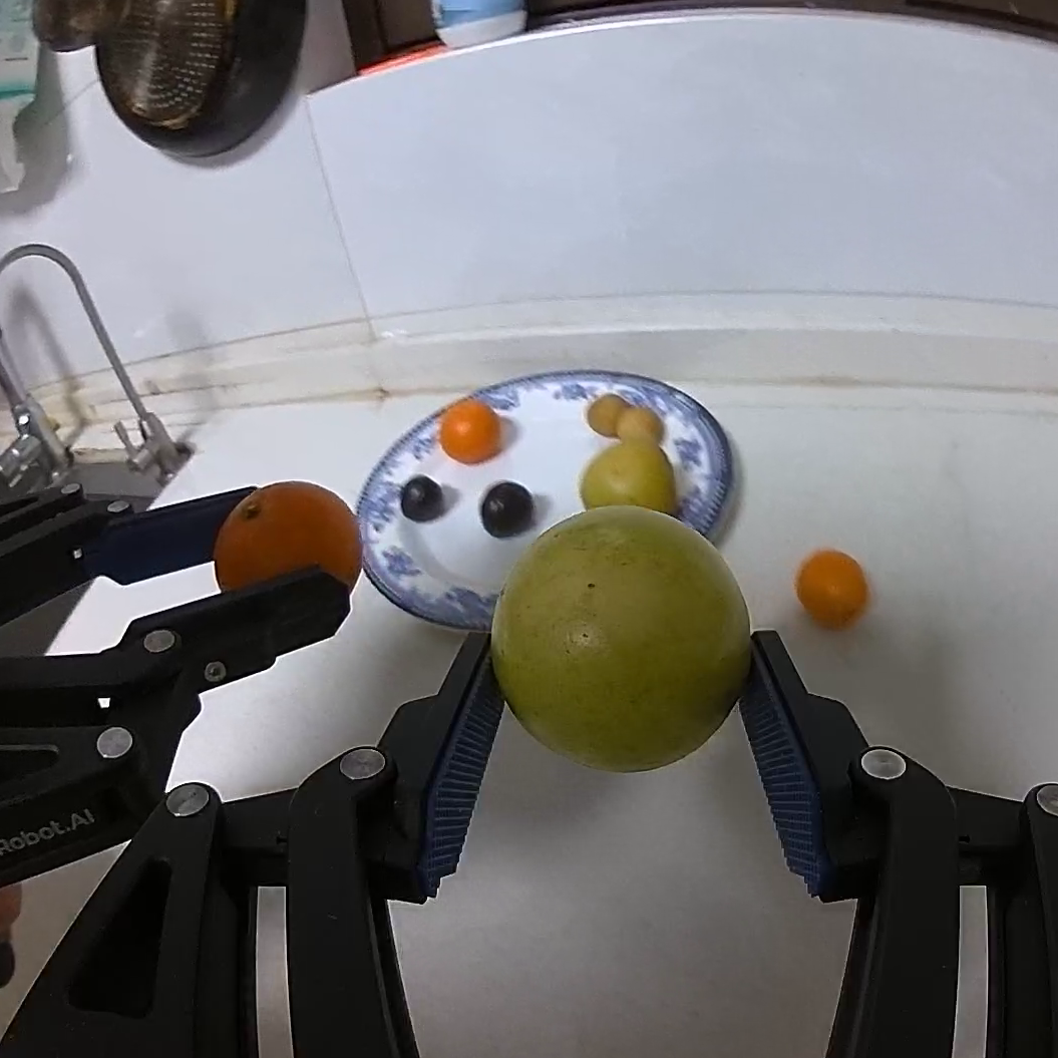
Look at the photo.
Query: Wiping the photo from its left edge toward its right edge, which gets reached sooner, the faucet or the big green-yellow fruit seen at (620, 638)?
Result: the faucet
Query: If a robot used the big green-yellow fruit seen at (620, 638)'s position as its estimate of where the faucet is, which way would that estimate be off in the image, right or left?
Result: right
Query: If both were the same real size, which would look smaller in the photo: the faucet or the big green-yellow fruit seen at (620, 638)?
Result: the faucet
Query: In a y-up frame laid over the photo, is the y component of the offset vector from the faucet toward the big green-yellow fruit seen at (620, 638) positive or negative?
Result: negative
